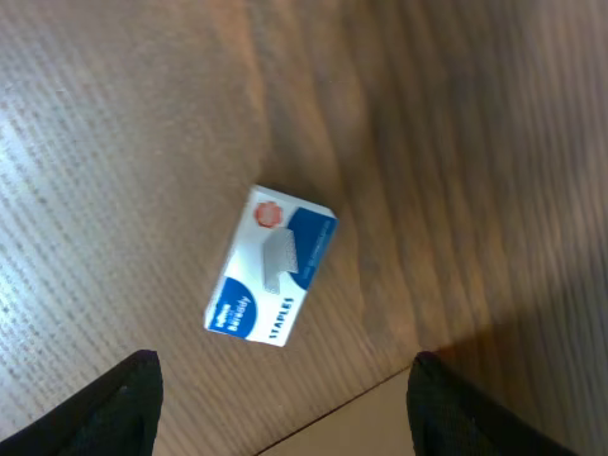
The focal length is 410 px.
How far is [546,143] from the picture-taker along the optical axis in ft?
0.571

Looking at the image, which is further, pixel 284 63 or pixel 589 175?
pixel 589 175

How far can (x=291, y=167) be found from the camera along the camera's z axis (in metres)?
0.147

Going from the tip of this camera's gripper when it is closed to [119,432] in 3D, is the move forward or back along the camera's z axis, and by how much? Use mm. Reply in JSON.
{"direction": "back", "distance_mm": 21}

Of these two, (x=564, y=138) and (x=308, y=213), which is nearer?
(x=308, y=213)

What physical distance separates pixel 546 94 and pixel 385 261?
0.302 feet

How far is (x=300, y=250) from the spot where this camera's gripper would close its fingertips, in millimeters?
53

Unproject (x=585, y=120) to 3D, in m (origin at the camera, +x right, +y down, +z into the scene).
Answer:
(0.117, -0.045, 0.176)

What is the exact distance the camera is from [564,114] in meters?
0.172

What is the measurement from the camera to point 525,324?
0.653 feet

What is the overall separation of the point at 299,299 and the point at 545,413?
165mm

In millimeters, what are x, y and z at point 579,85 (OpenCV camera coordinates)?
(111, -57, 171)

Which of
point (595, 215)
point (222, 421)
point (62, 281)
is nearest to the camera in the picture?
point (62, 281)

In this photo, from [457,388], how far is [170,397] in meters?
0.121

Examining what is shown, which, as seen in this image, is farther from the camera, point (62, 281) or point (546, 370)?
point (546, 370)

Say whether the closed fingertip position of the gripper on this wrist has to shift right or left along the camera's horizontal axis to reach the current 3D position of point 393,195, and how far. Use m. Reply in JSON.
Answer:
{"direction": "right", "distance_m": 0.040}

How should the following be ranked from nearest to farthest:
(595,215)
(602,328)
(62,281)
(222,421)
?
(62,281) < (222,421) < (595,215) < (602,328)

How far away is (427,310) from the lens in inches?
7.12

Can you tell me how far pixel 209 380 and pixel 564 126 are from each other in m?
0.178

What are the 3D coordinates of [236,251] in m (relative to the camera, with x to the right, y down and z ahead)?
(-0.023, 0.008, 0.136)

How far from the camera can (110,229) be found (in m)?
0.136

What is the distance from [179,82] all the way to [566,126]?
155 mm

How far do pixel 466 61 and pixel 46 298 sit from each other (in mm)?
172

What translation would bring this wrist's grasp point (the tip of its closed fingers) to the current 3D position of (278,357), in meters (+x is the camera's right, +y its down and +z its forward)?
(-0.005, 0.019, 0.072)

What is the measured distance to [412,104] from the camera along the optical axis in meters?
0.153

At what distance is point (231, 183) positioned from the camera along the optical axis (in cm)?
14.3

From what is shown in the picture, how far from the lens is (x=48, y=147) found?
12.4cm
